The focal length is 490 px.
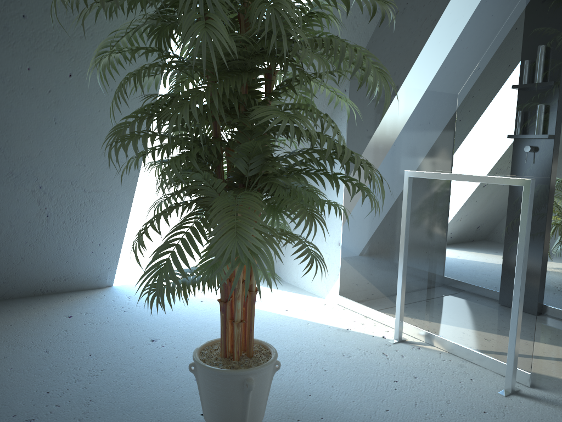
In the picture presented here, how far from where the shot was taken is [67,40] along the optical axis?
2.01 meters

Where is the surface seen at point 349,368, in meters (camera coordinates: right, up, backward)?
(0.30, -0.69, -2.14)

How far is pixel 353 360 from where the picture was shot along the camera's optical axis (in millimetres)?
2216

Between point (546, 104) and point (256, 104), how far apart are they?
1.18 m

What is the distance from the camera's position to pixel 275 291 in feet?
10.7

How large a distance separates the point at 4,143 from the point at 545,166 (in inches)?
91.4

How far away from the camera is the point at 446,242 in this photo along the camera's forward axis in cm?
233

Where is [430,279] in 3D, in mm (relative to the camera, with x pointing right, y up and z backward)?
(741, -343, -2421)

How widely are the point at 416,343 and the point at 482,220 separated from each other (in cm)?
72

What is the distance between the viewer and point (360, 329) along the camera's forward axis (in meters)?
2.60

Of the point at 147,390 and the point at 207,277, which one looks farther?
the point at 147,390

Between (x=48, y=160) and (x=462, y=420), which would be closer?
(x=462, y=420)

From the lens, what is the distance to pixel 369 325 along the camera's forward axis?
2672mm

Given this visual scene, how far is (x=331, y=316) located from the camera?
280 cm

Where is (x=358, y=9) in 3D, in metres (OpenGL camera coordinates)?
(0.40, 1.05, -2.53)

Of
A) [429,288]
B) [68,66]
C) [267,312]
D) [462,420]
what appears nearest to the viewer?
[462,420]

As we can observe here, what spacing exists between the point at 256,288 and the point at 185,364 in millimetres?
725

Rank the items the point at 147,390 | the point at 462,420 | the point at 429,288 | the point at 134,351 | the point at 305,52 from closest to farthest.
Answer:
1. the point at 305,52
2. the point at 462,420
3. the point at 147,390
4. the point at 134,351
5. the point at 429,288

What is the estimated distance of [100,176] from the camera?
2.57 m

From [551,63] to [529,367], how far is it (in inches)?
48.2

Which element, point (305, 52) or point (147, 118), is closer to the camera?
point (305, 52)

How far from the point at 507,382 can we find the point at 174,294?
55.2 inches

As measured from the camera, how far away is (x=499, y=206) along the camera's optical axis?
209 cm
